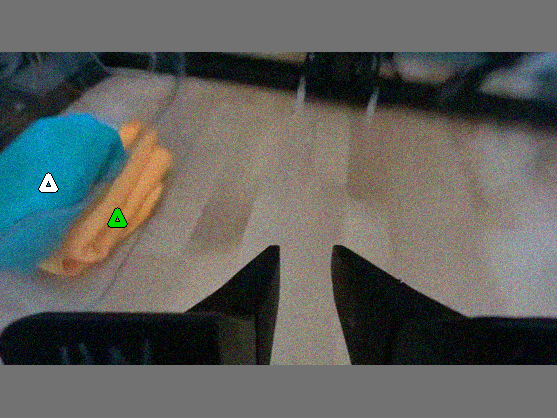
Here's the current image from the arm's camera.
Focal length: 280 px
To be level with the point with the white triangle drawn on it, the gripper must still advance 115 mm.
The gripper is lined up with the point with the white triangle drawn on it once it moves 192 mm to the left and 2 mm up.
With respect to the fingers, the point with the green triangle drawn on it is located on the left.
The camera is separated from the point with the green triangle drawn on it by 245 mm.
